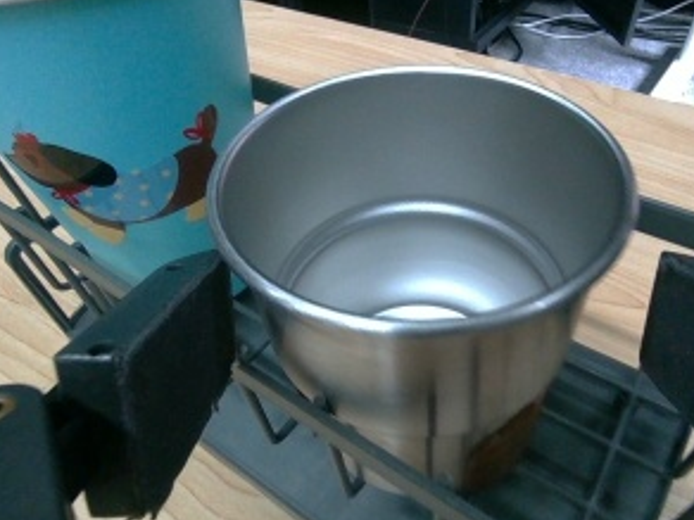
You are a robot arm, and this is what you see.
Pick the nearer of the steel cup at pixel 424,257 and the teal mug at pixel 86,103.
teal mug
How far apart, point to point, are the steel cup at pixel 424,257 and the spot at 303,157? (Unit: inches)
1.7
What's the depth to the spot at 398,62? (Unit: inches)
15.7
